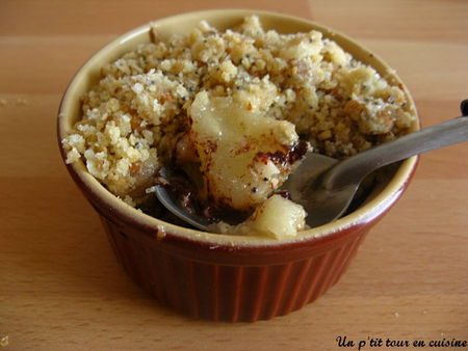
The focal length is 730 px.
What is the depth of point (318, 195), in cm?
20.0
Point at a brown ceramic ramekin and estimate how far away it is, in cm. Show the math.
Position in the image: (224, 257)
Edges: (77, 73), (317, 297)
Size in pixels = √((317 - 77)² + (297 - 73)²) = 328 px
Actual size ≈ 8.7 cm
Depth = focal length · actual size / size in pixels = 730 · 8.7 / 328 = 19.4 cm
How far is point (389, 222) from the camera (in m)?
0.237
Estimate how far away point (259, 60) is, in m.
0.211
